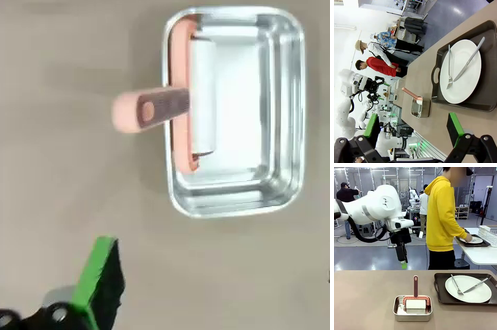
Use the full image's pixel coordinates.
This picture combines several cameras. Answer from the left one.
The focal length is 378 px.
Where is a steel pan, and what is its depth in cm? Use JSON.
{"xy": [234, 114], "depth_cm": 38.5}
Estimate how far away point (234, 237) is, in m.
0.408
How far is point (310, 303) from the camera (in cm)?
44.8
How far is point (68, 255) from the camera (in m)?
0.369
